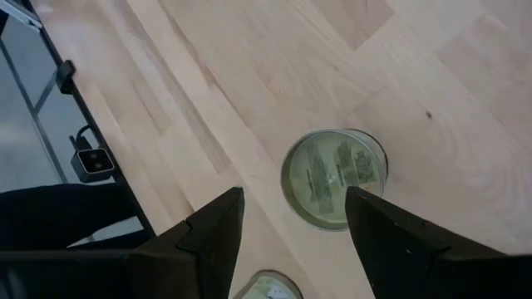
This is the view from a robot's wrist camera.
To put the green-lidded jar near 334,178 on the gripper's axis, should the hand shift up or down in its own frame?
down
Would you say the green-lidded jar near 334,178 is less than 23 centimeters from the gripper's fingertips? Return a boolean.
true
